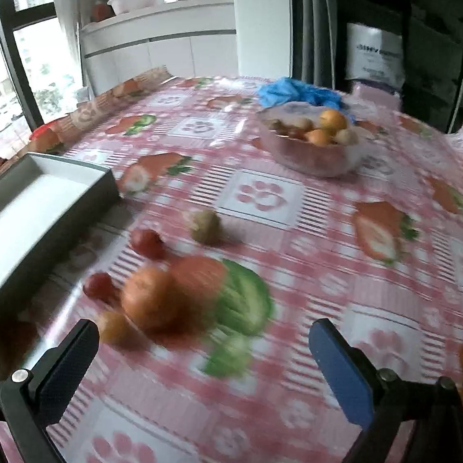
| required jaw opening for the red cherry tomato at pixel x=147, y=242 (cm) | 2.7 |
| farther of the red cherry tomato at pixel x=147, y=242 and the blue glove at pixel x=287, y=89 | blue glove |
